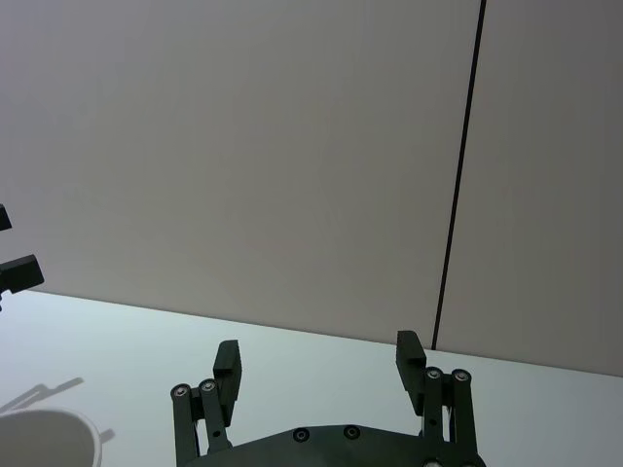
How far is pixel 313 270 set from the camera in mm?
422

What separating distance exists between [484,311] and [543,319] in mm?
56

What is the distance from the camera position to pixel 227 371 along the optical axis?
14.6 cm

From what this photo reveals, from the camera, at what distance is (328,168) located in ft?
1.245

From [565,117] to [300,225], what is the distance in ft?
0.840

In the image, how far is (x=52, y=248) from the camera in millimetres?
506

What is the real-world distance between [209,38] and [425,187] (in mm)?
250

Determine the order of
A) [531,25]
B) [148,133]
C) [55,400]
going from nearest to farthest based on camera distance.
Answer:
[531,25], [55,400], [148,133]

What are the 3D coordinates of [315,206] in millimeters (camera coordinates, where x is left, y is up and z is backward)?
(-7, 28, -396)

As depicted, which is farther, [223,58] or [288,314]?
[288,314]

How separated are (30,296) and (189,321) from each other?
247 mm

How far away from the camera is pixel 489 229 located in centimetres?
36.2

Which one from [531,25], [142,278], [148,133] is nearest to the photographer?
[531,25]

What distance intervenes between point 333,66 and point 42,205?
40.6 centimetres

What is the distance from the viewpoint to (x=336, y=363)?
399mm

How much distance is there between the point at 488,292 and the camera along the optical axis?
1.257 ft

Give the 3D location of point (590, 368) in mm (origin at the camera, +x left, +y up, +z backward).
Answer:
(-284, -136, -384)

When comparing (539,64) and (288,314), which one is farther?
(288,314)

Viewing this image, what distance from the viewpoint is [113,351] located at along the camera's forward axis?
1.350 feet

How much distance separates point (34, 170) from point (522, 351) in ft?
1.974

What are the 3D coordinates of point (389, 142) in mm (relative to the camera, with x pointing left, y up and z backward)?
(-75, 85, -357)

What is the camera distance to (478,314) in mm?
394

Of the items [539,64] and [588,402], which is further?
[588,402]
